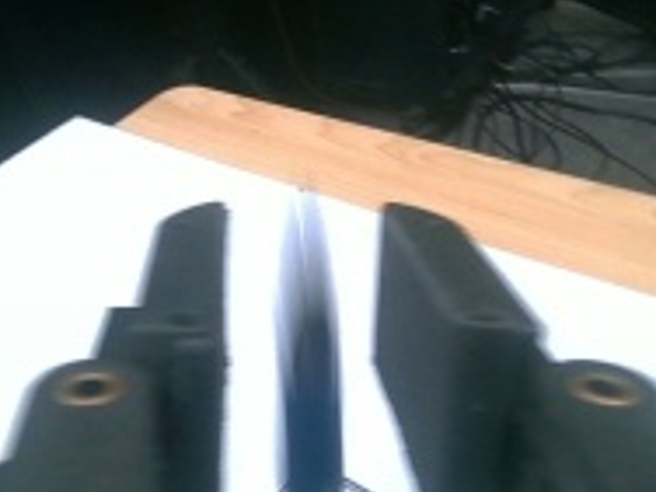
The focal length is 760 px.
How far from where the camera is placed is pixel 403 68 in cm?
162.4

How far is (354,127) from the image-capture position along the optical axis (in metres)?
0.517

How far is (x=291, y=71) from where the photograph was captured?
1.443m

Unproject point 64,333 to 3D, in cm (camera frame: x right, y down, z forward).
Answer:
(-12.8, 4.3, 35.7)

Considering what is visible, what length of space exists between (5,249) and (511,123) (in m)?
1.452

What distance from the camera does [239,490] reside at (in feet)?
0.936

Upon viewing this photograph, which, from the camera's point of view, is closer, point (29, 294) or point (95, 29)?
point (29, 294)

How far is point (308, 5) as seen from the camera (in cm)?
146.4

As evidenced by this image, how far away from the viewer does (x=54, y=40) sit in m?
0.983

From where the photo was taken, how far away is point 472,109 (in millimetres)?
1768

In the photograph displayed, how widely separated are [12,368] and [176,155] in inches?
7.21

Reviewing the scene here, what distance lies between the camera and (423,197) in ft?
1.466

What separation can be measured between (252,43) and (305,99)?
6.13 inches

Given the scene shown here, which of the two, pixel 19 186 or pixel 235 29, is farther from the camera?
pixel 235 29

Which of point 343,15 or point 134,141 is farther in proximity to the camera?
point 343,15

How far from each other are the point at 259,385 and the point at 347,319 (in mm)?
53

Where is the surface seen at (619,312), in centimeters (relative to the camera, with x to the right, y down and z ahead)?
(12.0, 2.7, 33.8)
